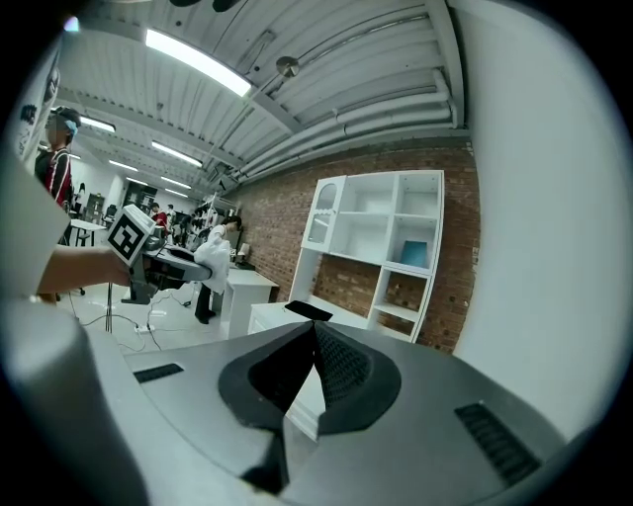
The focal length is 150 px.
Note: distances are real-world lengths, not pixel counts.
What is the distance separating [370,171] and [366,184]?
0.35 m

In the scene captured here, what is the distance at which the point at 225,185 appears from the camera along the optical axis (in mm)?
3528

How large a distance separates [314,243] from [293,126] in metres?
1.67

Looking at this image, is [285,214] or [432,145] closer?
[432,145]

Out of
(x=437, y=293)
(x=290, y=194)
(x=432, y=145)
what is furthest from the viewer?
(x=290, y=194)

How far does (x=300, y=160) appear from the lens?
209.9 centimetres

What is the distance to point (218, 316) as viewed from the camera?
6.069 ft

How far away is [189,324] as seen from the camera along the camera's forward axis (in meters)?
1.43

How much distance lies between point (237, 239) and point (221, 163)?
214.5cm

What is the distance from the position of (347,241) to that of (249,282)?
120.1 cm

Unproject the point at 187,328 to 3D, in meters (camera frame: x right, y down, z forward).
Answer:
(-1.523, 0.942, 1.342)

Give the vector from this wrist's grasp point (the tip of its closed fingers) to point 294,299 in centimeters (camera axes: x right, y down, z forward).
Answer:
(-18.2, 40.8, 122.5)

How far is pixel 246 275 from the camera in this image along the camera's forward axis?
1.91 metres

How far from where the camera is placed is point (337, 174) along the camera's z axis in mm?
1625

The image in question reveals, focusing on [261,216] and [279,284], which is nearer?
[279,284]

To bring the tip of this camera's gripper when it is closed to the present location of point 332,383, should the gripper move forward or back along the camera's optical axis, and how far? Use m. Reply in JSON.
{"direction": "back", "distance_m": 0.033}

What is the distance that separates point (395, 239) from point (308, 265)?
31.04 inches

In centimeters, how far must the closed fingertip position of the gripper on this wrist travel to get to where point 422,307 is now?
85.8

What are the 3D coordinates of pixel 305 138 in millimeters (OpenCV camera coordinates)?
(-126, -1464, 1697)

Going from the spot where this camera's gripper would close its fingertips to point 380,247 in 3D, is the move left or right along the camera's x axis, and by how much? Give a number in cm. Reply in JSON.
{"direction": "right", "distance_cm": 52.6}

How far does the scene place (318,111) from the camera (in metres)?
1.44

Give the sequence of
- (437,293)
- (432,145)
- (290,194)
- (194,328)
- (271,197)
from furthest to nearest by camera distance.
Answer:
(271,197)
(290,194)
(194,328)
(432,145)
(437,293)

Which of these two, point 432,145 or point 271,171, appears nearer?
point 432,145

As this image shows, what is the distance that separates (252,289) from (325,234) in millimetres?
1060

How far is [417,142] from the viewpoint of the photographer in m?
1.08

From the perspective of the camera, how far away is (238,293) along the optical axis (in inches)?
58.04

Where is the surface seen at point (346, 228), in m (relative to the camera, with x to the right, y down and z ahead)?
(0.276, -0.184, 1.267)
